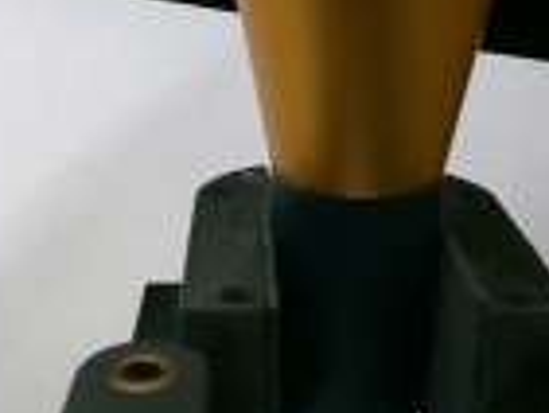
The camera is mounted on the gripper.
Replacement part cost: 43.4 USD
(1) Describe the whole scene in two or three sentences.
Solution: A tapered, golden-brown object rises from between dark grey gripper parts, with a dark section at its narrow lower end. Behind it is a plain white surface, with black areas along the top of the view. The image is somewhat blurry.
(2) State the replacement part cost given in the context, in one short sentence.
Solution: The replacement part costs 43.4 USD.
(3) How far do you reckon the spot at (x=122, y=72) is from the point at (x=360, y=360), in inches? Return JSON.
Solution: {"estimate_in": 15.4}
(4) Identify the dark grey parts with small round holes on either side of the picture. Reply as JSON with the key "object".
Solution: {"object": "gripper parts"}
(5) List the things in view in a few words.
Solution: Golden-brown tapered object, dark gripper parts, white surface
